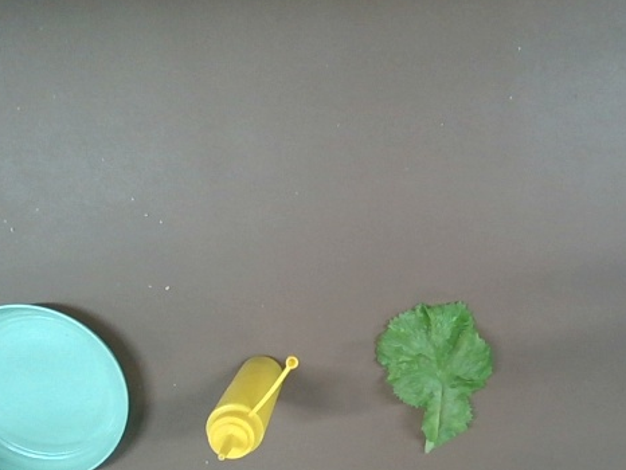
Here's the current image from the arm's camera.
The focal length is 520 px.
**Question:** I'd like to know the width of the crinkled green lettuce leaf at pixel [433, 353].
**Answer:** The real width of the crinkled green lettuce leaf at pixel [433, 353] is roughly 11.0 centimetres.

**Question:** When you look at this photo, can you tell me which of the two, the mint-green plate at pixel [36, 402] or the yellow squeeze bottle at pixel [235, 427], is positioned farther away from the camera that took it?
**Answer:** Of the mint-green plate at pixel [36, 402] and the yellow squeeze bottle at pixel [235, 427], the more distant from the viewpoint is the mint-green plate.

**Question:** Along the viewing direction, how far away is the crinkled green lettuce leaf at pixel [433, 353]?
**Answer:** The z-distance from the camera to the crinkled green lettuce leaf at pixel [433, 353] is 55.8 centimetres.

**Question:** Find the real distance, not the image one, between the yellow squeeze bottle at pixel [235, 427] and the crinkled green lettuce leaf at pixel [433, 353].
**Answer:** The crinkled green lettuce leaf at pixel [433, 353] lies at a distance from the yellow squeeze bottle at pixel [235, 427] of about 22.8 centimetres.

